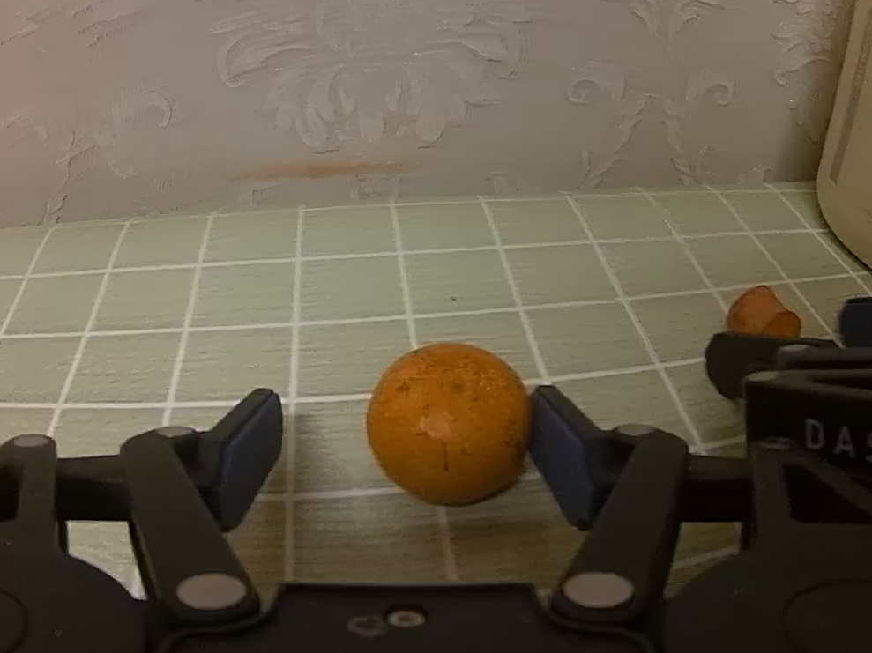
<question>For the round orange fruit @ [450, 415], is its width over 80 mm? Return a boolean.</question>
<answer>False</answer>
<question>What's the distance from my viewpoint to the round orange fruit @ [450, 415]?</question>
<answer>5.3 in.</answer>
